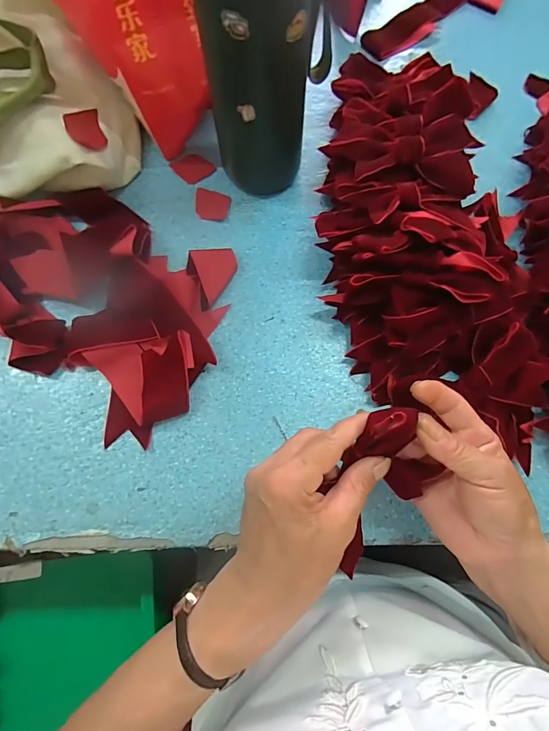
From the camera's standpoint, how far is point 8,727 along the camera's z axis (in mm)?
484

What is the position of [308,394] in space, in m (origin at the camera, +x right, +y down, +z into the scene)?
(0.031, 0.026, 0.345)

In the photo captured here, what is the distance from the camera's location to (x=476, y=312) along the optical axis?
1.032 feet

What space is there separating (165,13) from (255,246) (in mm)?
194

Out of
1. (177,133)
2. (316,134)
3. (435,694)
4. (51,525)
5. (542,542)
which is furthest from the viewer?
(316,134)

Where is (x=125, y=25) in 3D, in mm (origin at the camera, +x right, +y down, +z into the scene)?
(-118, -272, 316)

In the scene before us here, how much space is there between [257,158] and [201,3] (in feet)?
0.38

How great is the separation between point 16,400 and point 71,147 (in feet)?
0.74

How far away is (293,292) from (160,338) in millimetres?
131

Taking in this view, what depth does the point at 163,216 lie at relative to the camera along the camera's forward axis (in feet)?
1.31

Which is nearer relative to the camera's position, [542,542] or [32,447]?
[542,542]

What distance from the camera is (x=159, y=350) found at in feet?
1.12

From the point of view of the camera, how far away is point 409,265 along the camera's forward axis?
310mm

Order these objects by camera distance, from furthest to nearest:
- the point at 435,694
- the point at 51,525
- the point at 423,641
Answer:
the point at 51,525 → the point at 423,641 → the point at 435,694

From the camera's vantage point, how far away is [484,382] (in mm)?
315

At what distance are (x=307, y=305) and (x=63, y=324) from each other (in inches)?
8.81

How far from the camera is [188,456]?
1.083ft

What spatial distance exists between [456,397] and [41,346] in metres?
0.34

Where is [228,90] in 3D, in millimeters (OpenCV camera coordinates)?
(-36, -220, 312)

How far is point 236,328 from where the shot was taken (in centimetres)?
36.5

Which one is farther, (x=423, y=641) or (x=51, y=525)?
(x=51, y=525)

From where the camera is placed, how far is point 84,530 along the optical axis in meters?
0.31

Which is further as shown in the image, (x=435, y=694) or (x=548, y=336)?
(x=548, y=336)
